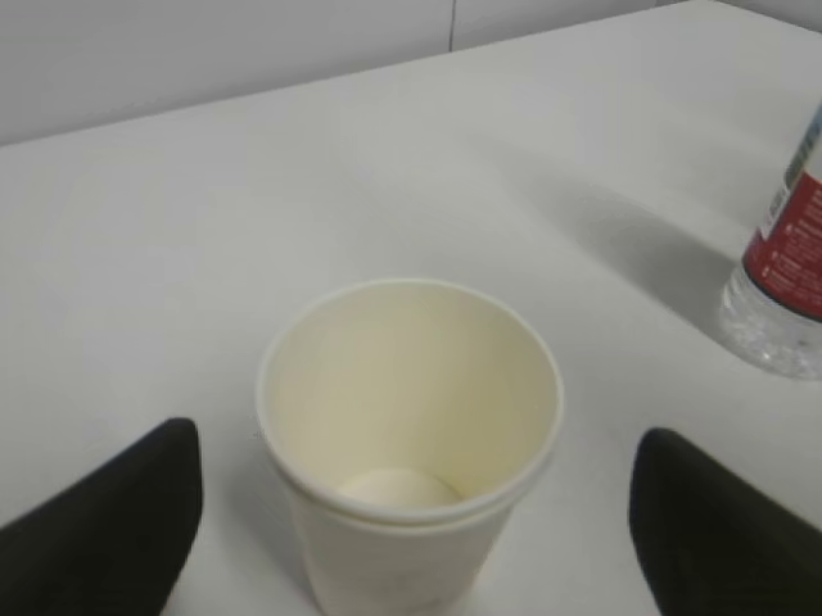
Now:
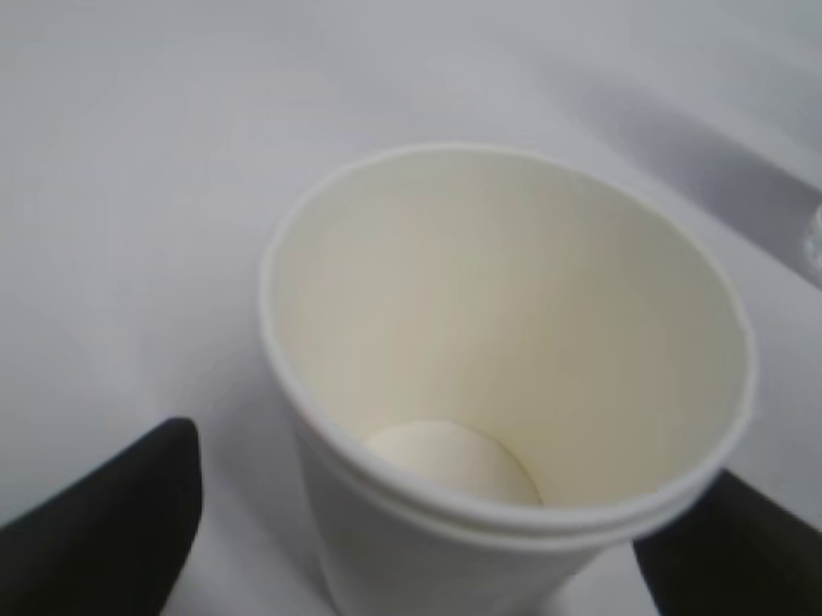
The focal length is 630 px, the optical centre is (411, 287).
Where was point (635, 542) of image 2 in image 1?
on the gripper
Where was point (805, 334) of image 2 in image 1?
[708, 389]
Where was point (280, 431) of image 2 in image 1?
[278, 477]
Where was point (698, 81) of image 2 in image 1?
[644, 168]
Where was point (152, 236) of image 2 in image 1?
[181, 325]
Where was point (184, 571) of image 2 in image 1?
on the gripper
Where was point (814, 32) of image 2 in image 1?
[759, 114]
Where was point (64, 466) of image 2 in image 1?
hidden
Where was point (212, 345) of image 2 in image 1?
[227, 411]
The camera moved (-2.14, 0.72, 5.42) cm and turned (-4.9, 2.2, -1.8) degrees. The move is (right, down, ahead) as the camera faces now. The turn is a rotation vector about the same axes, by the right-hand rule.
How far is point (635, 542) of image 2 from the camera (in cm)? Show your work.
Same point in image 1: it moves with the camera, so can't triangulate
Depth: about 11.1 cm
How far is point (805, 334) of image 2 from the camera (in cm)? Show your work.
Same point in image 1: (708, 389)
Lens distortion: small
With the camera's turn undone = (708, 389) rotated by (4.9, -2.2, 1.8) degrees = (674, 342)
Parallax in x = 674 - 805 = -131 px
Pixels from centre = 674 - 411 = 263 px
Depth = (focal length * move right - pixels from centre * move ahead) / parallax = (630 * (-2.14) - 263 * 5.42) / (-131) = (-1348.2 - 1425.46) / (-131) = -2773.66 / (-131) = 21.2 cm
